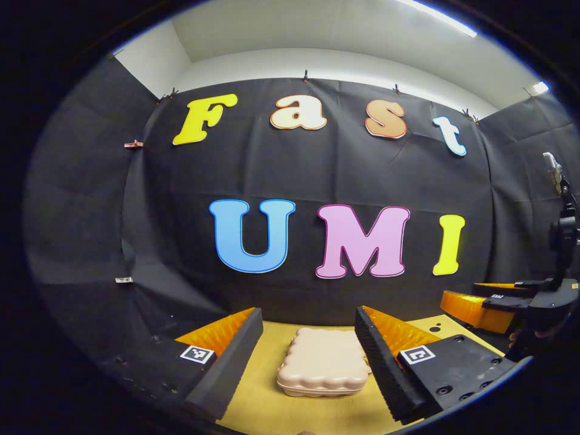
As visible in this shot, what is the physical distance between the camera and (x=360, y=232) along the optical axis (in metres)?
0.694

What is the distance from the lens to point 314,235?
2.368ft

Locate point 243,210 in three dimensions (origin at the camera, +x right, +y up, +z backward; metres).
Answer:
(-0.184, 0.031, -0.751)

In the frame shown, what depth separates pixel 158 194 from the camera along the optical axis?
2.688 ft

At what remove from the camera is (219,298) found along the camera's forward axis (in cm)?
82.2

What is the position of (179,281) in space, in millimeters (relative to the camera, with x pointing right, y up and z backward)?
(-547, -342, -783)

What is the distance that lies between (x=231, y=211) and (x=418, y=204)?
768 millimetres

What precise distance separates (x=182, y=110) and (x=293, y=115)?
2.194 feet

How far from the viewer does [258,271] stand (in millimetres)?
747

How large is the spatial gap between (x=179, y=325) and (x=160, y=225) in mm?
574

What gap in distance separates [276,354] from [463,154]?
4.345ft

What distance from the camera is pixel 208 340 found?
0.253 feet

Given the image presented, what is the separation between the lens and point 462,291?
2.000 feet

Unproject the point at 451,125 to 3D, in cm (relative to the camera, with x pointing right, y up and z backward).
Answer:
(81.7, 56.1, -62.6)

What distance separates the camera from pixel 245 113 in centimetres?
75.3

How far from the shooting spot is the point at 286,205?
733 mm

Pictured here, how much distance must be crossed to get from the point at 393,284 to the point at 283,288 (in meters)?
0.467

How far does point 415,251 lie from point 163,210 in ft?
3.843
